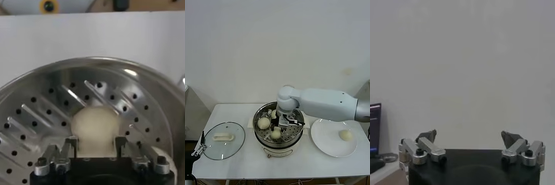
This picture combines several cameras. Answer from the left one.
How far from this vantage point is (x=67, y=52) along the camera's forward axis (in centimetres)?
37.2

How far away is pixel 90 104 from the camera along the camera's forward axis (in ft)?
0.794

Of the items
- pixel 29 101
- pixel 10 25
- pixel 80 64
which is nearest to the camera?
pixel 80 64

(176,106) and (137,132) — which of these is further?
(137,132)

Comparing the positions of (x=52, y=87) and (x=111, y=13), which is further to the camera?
(x=111, y=13)

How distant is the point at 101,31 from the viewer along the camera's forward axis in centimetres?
38.5

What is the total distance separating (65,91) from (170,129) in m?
0.164

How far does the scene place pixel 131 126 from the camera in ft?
0.858

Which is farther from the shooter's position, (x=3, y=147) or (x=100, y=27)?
(x=100, y=27)

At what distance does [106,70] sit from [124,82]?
30 millimetres

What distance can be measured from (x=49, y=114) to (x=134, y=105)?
119mm

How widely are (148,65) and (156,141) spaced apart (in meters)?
0.197

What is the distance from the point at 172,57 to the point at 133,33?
0.112 metres

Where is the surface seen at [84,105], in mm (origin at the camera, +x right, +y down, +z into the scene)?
(-11, 17, 240)

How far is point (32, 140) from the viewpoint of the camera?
0.229m

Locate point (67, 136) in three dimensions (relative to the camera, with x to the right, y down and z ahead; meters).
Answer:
(-0.034, 0.059, 0.239)

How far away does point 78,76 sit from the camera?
0.233 m

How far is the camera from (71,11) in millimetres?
838

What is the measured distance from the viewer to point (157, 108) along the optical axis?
265mm

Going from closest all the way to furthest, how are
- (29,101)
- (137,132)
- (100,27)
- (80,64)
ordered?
1. (80,64)
2. (29,101)
3. (137,132)
4. (100,27)

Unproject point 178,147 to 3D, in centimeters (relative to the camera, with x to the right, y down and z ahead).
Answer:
(12.4, 8.0, 26.4)

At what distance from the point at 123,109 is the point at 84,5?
0.741 meters

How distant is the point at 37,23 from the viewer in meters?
0.353
